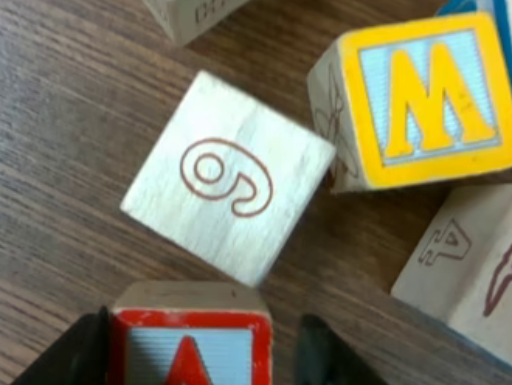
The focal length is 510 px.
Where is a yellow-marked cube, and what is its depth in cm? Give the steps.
Location: (408, 83)
Edges: (400, 24), (426, 182)
Span in pixels = sqrt((426 - 400)^2 + (182 - 24)^2) = 160 px
Physical span: about 3.0 cm
Distance from the camera = focal length * physical span / span in pixels = 510 * 3.0 / 160 = 9.6 cm
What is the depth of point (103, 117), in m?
0.126
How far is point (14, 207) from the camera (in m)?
0.124
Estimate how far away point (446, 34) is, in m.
0.094
